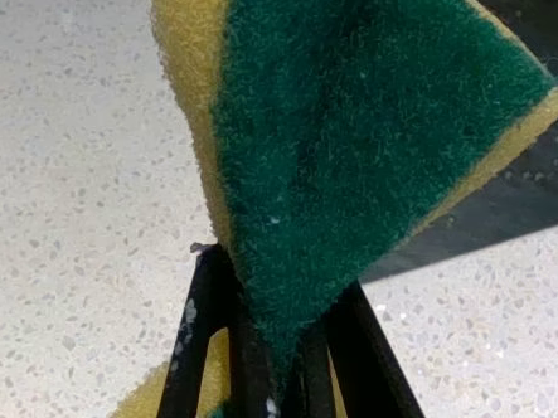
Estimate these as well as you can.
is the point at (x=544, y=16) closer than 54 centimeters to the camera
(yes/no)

No.

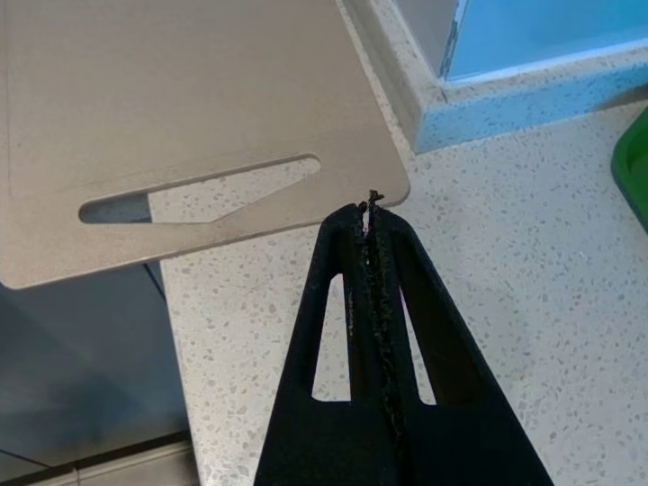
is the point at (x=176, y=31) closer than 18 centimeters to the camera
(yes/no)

No.

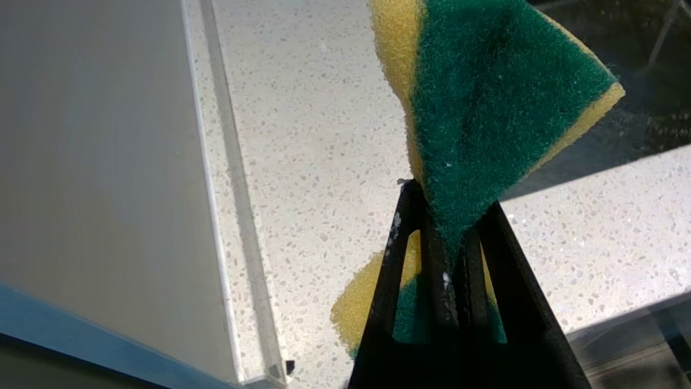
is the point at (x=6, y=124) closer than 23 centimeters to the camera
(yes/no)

Yes.

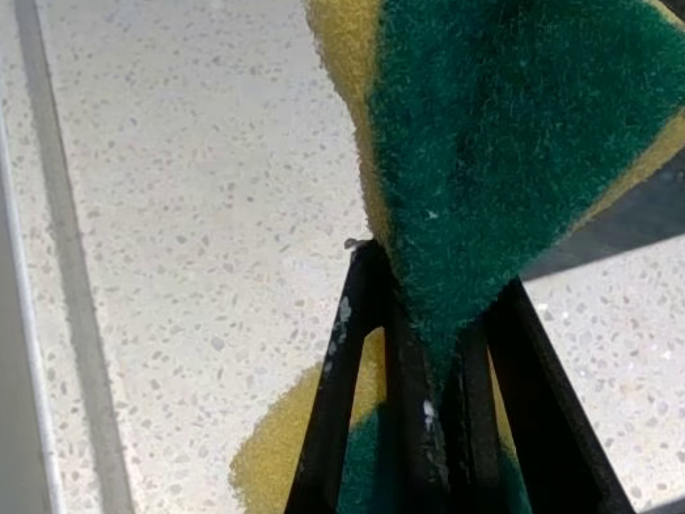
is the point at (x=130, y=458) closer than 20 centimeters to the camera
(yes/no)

No.

